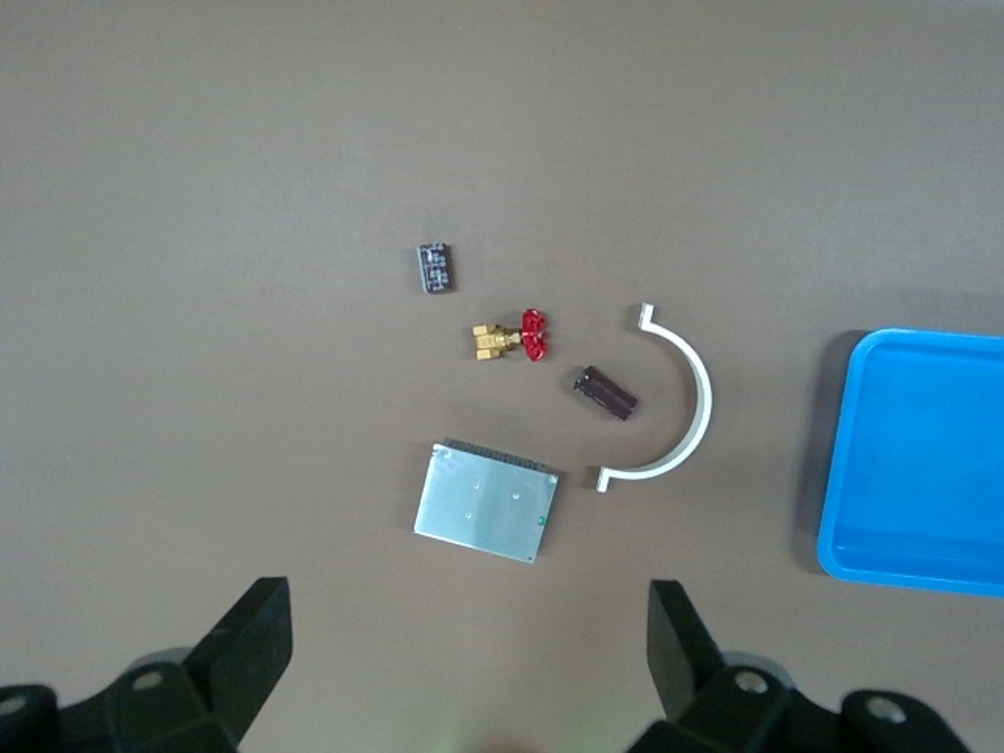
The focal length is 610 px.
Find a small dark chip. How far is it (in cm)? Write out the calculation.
Location: (435, 267)
Endpoints: (432, 244), (440, 293)
Size in the image = √((440 - 432)² + (293 - 244)²) = 50 px
True size ≈ 4.9 cm
Distance from the camera = focal length × true size / size in the image = 610 × 4.9 / 50 = 59.8 cm
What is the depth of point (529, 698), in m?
0.690
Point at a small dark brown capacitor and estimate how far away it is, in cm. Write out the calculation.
Location: (606, 394)
Endpoints: (579, 375), (634, 411)
Size in the image = √((634 - 579)² + (411 - 375)²) = 66 px
True size ≈ 6.7 cm
Distance from the camera = focal length × true size / size in the image = 610 × 6.7 / 66 = 61.9 cm
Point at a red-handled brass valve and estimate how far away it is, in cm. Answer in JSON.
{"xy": [510, 338], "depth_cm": 61.1}
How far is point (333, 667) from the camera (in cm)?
69.6
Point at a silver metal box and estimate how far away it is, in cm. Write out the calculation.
Location: (488, 502)
Endpoints: (424, 484), (550, 517)
Size in the image = √((550 - 424)² + (517 - 484)²) = 130 px
True size ≈ 13.3 cm
Distance from the camera = focal length × true size / size in the image = 610 × 13.3 / 130 = 62.4 cm
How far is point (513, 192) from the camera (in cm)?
61.4
